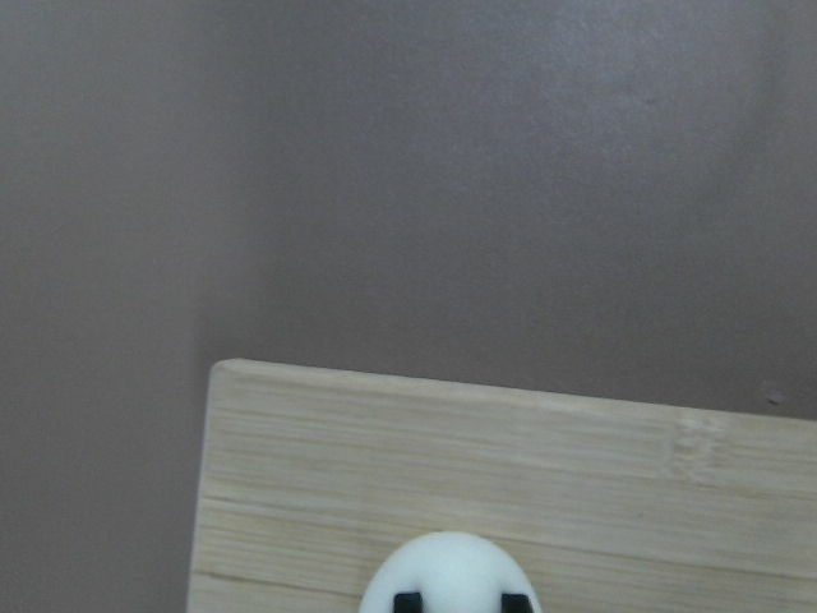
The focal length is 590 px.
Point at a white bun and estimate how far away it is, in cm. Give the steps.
Location: (452, 562)
Edge pixels: (375, 572), (524, 572)
Apparent size = 524 - 375 = 149 px
Actual size: about 4.1 cm
Depth = focal length * actual size / apparent size = 590 * 4.1 / 149 = 16.2 cm
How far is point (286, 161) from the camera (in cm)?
20.0
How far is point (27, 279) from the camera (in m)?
0.208
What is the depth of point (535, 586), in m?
0.170
